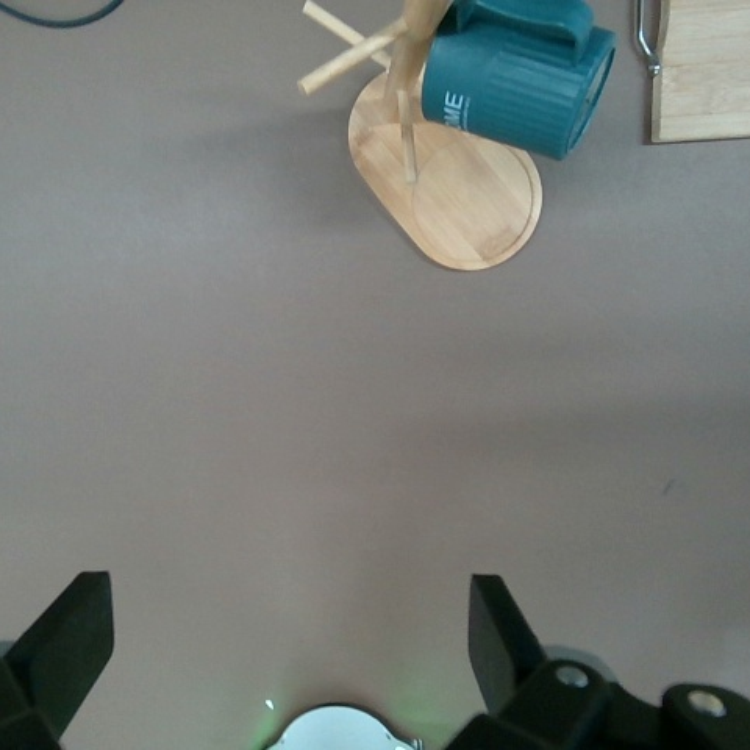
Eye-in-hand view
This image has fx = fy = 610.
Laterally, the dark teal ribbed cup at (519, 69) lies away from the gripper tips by 12.2cm to the right.
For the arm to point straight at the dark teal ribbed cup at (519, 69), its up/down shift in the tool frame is 22.8cm up.
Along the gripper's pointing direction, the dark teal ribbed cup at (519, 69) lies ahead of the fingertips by 21.0cm.
